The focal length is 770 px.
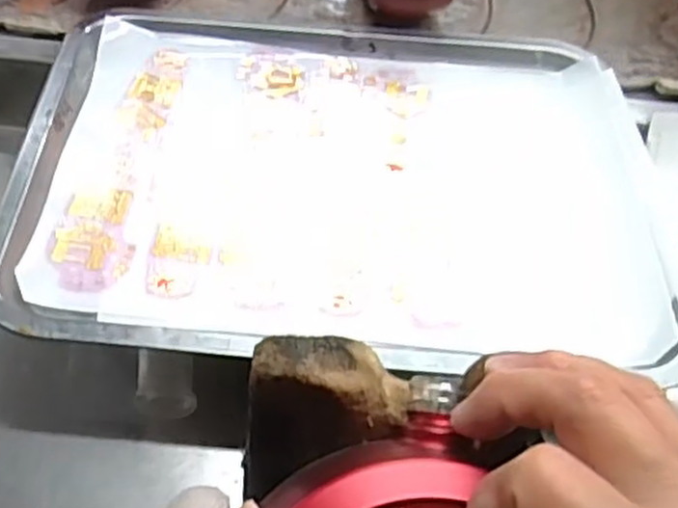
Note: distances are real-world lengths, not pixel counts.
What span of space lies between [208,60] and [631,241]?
274mm

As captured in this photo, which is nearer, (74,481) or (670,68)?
(74,481)

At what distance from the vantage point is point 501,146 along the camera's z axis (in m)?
0.47

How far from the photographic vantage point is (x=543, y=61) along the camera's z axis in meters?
0.52

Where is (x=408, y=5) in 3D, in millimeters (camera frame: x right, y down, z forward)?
(46, -170, 530)

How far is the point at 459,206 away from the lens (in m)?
0.44

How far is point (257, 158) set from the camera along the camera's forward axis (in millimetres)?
448

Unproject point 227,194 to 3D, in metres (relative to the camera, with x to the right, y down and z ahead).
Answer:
(-0.064, -0.034, 0.430)

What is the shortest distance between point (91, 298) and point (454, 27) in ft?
1.14

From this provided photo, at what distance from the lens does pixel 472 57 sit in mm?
520

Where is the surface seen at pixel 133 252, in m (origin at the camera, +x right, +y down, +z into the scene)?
(-0.109, -0.001, 0.394)

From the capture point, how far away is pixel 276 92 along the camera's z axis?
48.2 cm

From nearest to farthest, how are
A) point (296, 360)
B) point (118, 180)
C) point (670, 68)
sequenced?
point (296, 360)
point (118, 180)
point (670, 68)

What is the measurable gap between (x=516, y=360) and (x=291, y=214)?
191 mm

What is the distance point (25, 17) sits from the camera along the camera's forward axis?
518 millimetres

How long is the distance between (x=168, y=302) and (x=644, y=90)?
0.37 m

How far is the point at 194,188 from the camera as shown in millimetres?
428

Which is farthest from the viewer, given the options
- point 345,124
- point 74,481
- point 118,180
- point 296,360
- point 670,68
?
point 670,68

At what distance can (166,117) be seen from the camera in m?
0.46

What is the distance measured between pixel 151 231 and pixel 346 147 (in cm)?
13.0

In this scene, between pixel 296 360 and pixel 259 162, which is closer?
pixel 296 360

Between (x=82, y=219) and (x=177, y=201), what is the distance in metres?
0.05
